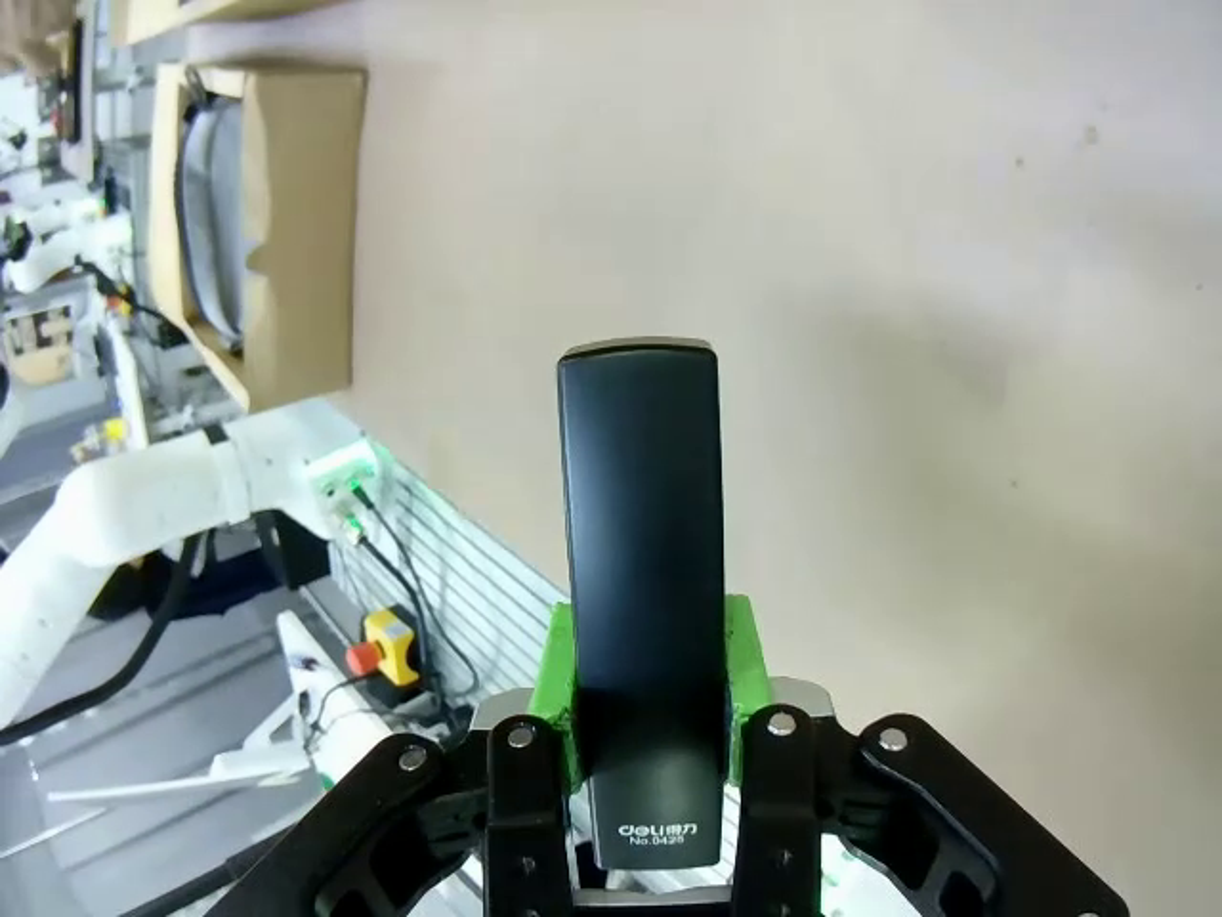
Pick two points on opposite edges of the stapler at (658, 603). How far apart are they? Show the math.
Actual span ~ 2.6 cm
Endpoints: (572, 607), (725, 601)
Span in pixels = sqrt((725 - 572)**2 + (607 - 601)**2) = 153 px
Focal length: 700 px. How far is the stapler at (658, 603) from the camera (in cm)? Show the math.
Depth = focal length * actual span / span in pixels = 700 * 2.6 / 153 = 11.9 cm
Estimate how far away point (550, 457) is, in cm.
36.9
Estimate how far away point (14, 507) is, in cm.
315.2
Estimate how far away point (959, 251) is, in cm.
19.7
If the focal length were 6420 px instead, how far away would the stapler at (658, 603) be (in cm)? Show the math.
Depth = focal length * actual span / span in pixels = 6420 * 2.6 / 153 = 109.1 cm
